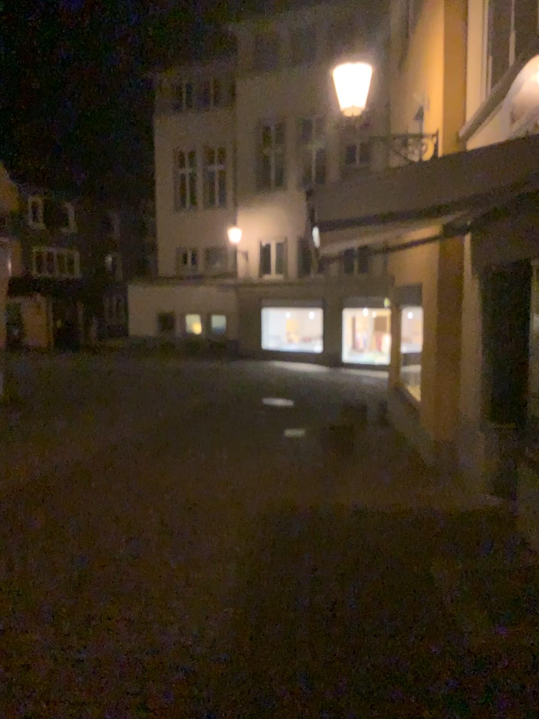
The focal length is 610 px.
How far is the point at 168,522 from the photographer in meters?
4.66

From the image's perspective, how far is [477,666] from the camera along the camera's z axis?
2.80 m

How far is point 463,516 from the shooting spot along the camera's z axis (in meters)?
4.90

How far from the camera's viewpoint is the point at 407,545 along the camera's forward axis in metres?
4.40

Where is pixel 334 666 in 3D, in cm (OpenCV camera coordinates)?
(31, 148, 285)

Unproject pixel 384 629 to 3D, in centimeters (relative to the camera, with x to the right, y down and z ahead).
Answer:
(61, 146, 319)

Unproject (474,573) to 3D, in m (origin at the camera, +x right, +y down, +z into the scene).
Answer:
(1.31, 1.41, 3.86)

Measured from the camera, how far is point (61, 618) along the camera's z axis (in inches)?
124

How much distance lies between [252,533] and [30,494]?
1850 mm

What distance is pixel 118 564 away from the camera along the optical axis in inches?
152

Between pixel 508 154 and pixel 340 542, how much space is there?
9.57 feet

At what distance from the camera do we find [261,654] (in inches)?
116

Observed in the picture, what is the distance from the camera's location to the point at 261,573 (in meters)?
3.91

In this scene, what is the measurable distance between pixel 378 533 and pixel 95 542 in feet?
6.89

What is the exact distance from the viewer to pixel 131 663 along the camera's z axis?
9.23ft
